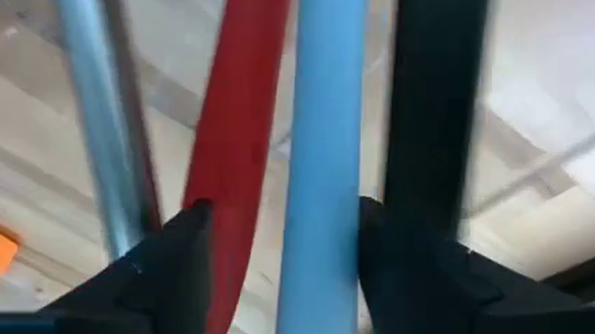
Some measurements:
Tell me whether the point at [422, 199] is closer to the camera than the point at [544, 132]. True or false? true
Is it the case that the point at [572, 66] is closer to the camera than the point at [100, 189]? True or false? false
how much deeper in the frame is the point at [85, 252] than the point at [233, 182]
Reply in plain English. The point at [85, 252] is farther by 164 mm.
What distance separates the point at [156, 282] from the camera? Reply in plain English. Looks like 64 mm.
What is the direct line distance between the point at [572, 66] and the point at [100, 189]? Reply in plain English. Straight line: 171 mm.
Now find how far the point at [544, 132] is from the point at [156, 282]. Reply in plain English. It's about 181 mm.
